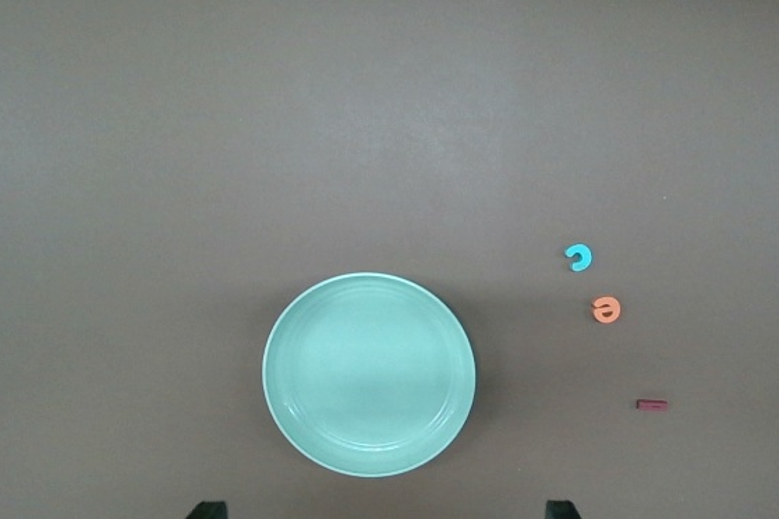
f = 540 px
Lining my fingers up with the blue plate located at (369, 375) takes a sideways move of 41 millimetres to the left.
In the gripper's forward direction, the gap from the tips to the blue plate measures 357 millimetres.
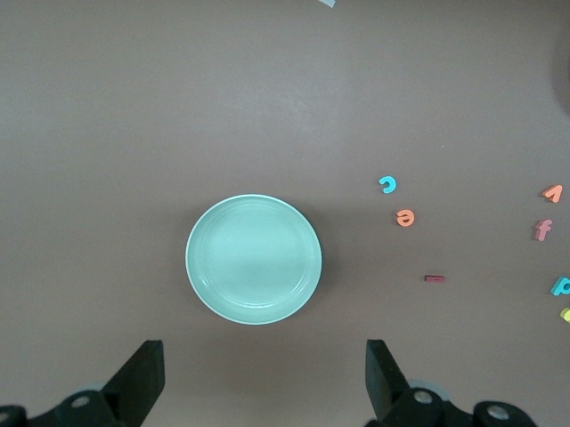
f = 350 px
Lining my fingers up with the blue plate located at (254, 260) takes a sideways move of 41 millimetres to the left.
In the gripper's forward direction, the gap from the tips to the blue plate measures 357 millimetres.
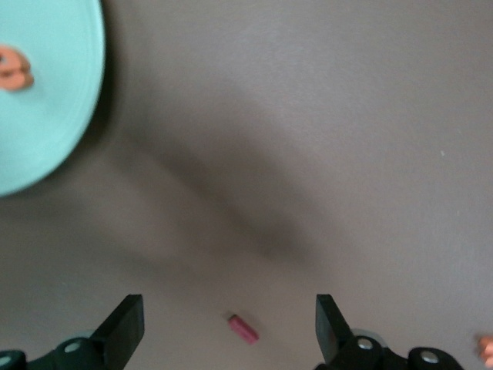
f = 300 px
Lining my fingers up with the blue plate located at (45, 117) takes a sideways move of 121 millimetres to the left.
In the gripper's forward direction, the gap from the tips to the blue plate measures 35 millimetres.
